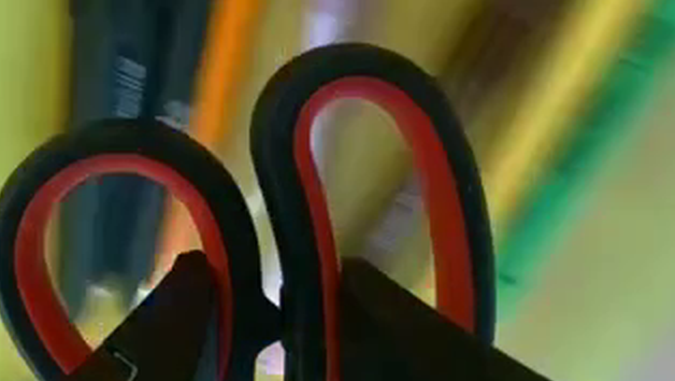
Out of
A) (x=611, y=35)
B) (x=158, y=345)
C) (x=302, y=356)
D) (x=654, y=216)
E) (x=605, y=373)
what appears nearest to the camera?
(x=158, y=345)

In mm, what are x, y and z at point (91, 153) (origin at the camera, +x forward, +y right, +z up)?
(95, -35, 5)

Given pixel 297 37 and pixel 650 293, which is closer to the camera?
pixel 297 37

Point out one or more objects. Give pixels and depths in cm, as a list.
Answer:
- scissors (250, 257): 9.8 cm

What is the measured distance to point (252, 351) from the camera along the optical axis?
0.321ft

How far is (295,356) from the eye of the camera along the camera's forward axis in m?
0.099

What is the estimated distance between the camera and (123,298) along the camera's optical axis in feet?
0.667

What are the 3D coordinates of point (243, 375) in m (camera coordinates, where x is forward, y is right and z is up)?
(0.097, -0.013, -0.026)

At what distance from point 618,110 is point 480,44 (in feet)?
0.099

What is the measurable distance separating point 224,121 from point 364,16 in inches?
1.66

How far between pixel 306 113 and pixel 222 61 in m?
0.061

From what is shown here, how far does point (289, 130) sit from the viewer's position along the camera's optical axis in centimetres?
10.1

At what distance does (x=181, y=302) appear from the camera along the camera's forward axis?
85 millimetres

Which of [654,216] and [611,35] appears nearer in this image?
[611,35]

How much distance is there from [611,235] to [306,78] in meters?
0.102

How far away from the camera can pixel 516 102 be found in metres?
0.154

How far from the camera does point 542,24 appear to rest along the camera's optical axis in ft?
0.484

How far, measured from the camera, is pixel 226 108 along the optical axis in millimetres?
165
